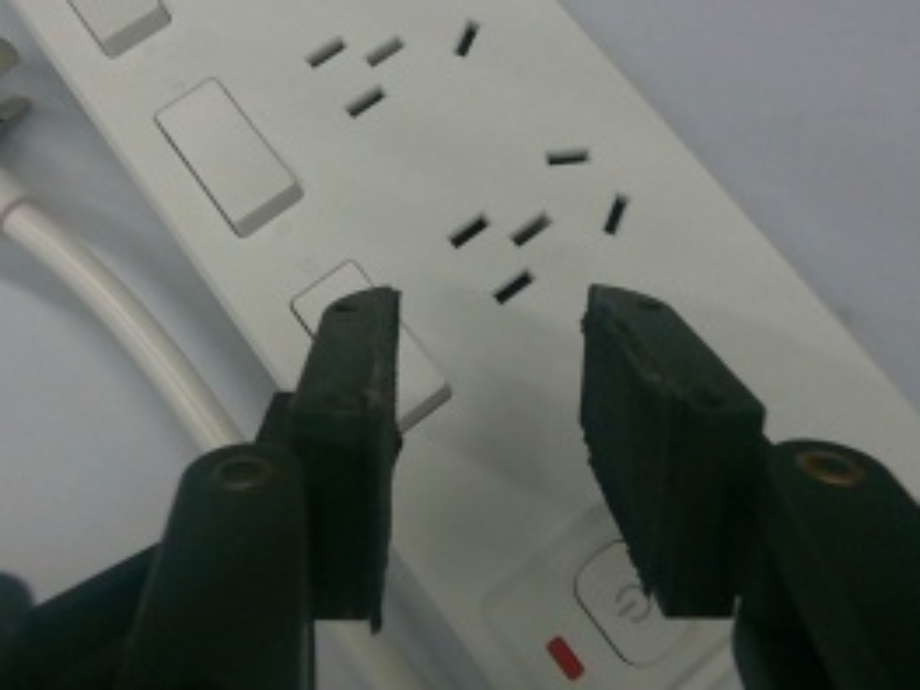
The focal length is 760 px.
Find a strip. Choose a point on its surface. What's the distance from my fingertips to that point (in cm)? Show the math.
Where the fingertips would meet: at (485, 348), depth ≈ 11.2 cm
Strip: at (473, 110), depth ≈ 14.1 cm
Ahead = object depth - fingertip depth = 14.1 - 11.2 = 2.9 cm
Right of the fingertips ≈ 0.0 cm
Down from the fingertips ≈ -4.2 cm
Distance = √(ahead² + right² + down²) = √(2.9² + 0.0² + (-4.2)²) = 5.1 cm
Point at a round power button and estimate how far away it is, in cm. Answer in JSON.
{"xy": [617, 604], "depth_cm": 11.9}
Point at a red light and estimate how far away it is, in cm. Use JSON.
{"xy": [568, 656], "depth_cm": 11.7}
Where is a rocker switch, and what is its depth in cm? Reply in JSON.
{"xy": [435, 390], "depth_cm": 12.7}
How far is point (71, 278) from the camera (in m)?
0.136
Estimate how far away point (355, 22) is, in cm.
14.5
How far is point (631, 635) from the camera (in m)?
0.118
